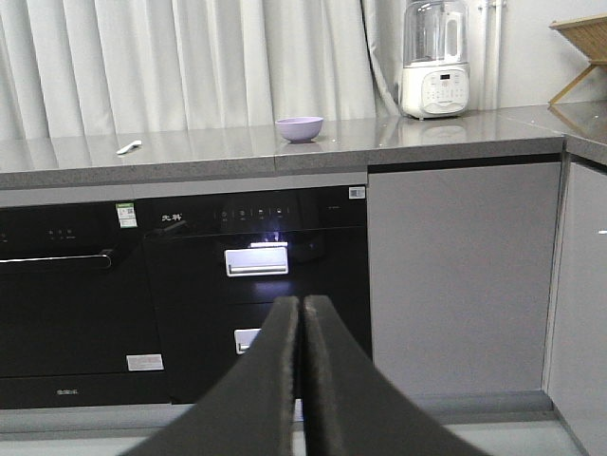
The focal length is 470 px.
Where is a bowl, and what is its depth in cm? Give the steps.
Position in the image: (296, 128)
Edge pixels: (278, 129), (320, 129)
Size in the image = 320 − 278 = 42 px
Actual size ≈ 11.3 cm
Depth = focal length × actual size / size in the image = 470 × 11.3 / 42 = 126.5 cm
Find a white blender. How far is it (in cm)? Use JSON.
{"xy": [434, 81], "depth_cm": 148.3}
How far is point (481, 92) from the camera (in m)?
1.68
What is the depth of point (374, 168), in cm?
115.8
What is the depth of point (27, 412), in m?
1.43
